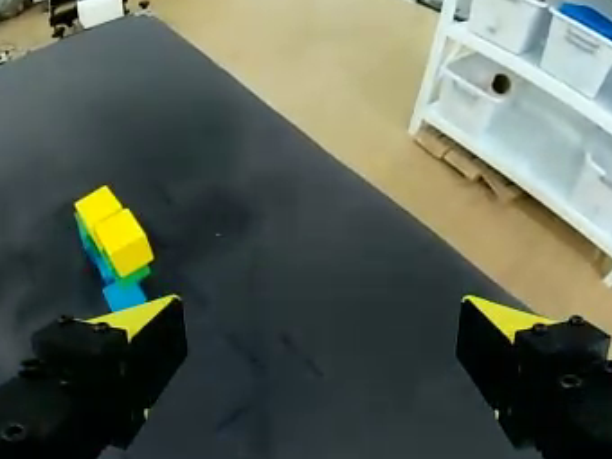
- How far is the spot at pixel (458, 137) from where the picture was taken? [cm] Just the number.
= 142.5
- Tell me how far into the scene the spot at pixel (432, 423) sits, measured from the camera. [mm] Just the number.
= 254
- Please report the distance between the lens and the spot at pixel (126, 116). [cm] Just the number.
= 45.8
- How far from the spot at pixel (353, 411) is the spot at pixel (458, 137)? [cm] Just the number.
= 139.4
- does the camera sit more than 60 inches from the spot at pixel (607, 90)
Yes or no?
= No
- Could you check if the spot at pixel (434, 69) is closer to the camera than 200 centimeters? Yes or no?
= Yes
